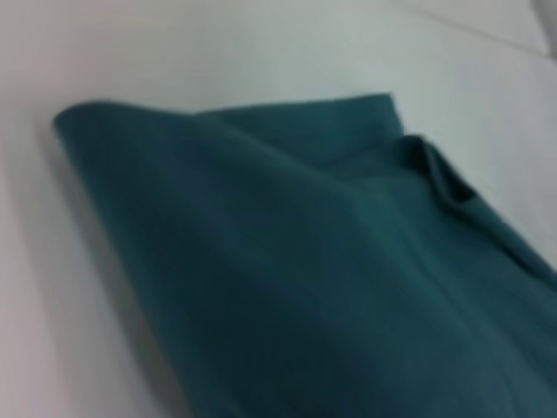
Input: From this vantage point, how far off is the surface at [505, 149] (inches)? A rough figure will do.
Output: 18 inches, roughly.
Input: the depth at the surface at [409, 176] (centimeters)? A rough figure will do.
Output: Roughly 35 centimeters.
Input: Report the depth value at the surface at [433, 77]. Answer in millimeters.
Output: About 433 millimeters.
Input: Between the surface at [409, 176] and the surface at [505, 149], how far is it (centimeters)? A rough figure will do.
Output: That's roughly 16 centimeters.
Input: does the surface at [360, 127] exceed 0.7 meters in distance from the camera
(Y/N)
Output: N
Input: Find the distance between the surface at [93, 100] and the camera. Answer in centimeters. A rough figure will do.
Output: The camera is 22 centimeters from the surface at [93, 100].
